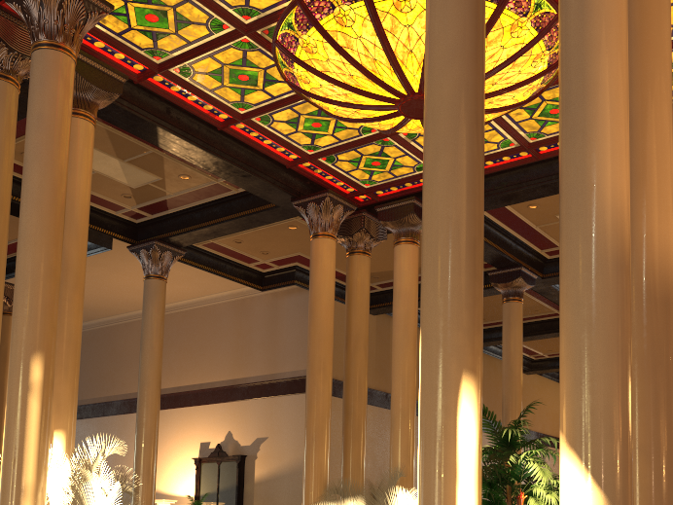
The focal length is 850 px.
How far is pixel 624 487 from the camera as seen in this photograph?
3791 mm

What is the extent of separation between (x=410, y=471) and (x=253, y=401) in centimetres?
630

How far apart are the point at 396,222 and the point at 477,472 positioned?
787 centimetres

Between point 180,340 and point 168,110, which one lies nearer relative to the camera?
point 168,110

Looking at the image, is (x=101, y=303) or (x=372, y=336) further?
(x=101, y=303)

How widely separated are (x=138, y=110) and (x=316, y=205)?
280 centimetres

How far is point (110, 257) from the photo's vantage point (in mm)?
16014

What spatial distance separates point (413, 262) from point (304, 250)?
3.50 m

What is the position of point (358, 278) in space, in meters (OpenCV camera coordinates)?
(0.32, 0.38, 12.34)

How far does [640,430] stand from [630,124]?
1.81m

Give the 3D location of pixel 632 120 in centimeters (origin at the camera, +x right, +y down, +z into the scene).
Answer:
(173, -76, 514)

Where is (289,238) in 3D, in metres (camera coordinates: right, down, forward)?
(-0.78, -0.20, 14.50)

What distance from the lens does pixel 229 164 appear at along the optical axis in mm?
11168

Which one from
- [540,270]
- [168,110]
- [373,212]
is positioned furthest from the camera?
[540,270]

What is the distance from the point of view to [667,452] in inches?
176

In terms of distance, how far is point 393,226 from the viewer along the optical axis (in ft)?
39.8

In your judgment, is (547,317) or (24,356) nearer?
(24,356)

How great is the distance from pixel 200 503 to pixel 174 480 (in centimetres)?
194

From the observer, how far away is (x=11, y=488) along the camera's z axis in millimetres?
6587

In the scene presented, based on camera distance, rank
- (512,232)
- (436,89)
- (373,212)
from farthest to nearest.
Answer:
(512,232), (373,212), (436,89)

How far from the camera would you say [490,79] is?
28.6 feet

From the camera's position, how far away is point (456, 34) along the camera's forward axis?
16.7ft

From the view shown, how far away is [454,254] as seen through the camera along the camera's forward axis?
4.67 metres
